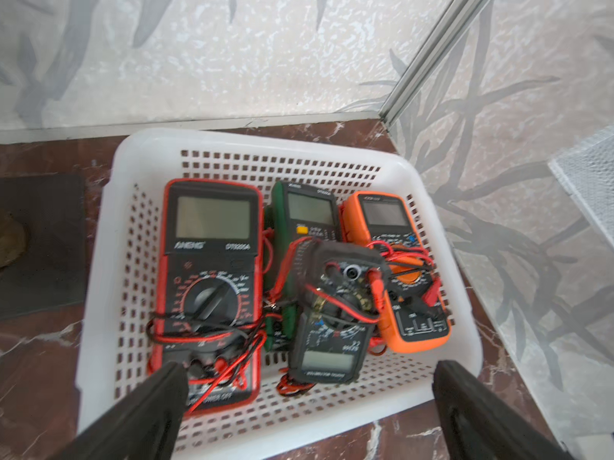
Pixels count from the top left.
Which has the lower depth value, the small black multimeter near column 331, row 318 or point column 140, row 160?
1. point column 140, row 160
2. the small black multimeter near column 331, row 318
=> 2. the small black multimeter near column 331, row 318
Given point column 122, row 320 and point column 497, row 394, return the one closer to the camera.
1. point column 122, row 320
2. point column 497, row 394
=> 1. point column 122, row 320
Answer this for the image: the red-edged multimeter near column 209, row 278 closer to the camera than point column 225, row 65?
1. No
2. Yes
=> 2. Yes
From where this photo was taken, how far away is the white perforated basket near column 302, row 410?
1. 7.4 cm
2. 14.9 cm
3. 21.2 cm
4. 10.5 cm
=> 3. 21.2 cm
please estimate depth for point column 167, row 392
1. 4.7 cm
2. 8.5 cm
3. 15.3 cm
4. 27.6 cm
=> 2. 8.5 cm
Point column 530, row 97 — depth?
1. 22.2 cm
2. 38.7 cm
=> 2. 38.7 cm
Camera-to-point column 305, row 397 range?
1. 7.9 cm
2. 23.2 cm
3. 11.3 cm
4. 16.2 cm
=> 2. 23.2 cm
